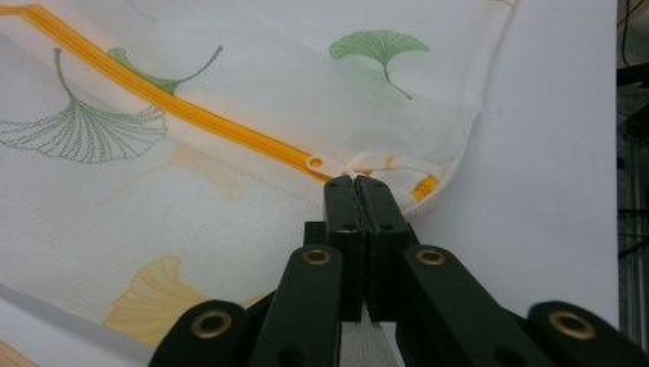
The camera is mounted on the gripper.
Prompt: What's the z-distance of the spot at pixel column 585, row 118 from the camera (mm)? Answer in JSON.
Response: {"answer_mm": 177}

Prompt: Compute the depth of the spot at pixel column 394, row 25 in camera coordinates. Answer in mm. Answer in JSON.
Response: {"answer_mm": 196}

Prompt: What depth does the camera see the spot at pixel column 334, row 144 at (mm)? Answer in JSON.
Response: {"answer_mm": 145}

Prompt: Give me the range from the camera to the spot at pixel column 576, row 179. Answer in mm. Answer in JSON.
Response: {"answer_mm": 154}

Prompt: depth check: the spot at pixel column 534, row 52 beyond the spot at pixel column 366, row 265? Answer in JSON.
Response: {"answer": true}

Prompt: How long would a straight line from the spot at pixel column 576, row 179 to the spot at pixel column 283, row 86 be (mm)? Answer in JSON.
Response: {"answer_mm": 145}

